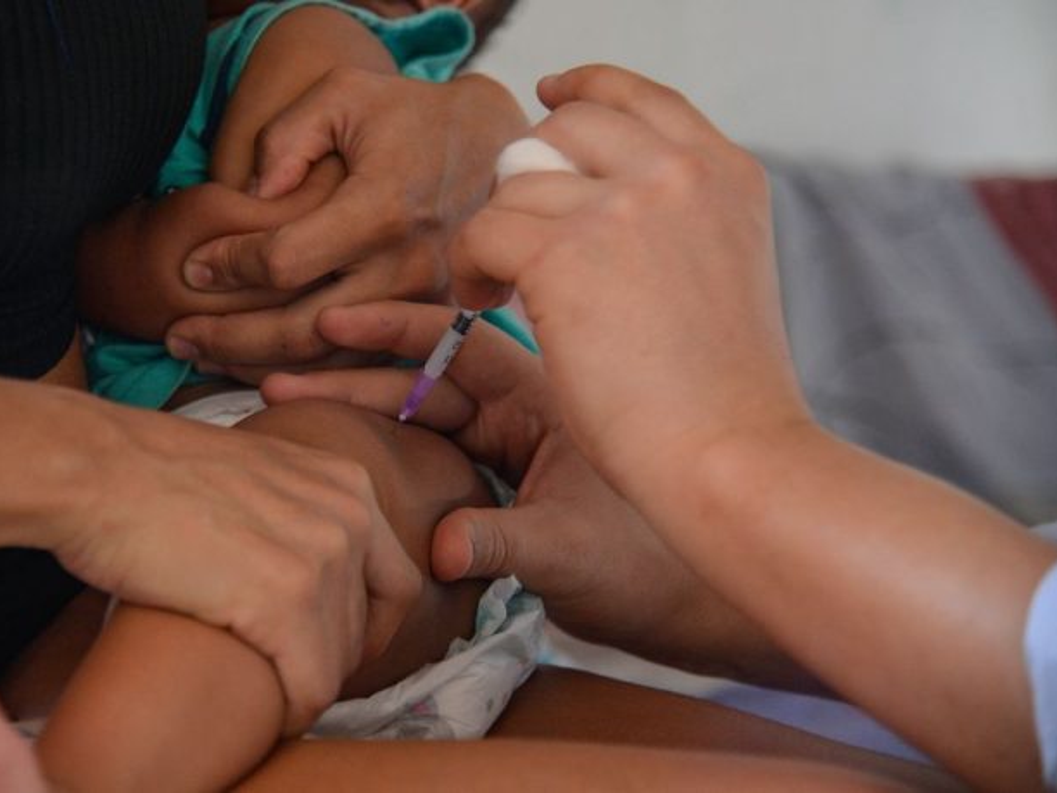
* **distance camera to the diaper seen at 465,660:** 62.3 cm.
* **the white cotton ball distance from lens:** 54.8 cm.
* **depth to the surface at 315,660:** 53.1 cm.
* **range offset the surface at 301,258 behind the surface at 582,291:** 12.3 cm.
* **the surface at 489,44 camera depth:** 83.1 cm.
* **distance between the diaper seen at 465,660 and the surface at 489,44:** 32.2 cm.
